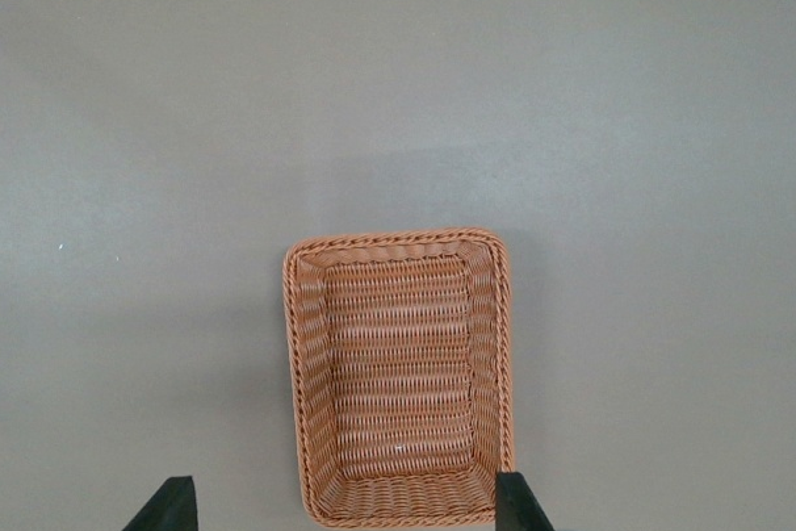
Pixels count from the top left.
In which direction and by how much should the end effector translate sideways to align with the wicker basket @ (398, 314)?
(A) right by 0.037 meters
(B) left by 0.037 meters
(A) right by 0.037 meters
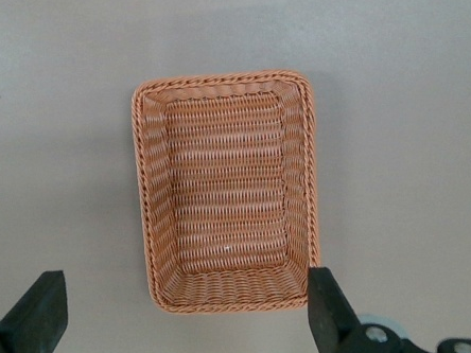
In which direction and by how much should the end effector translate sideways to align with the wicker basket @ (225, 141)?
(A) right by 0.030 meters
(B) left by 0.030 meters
(A) right by 0.030 meters
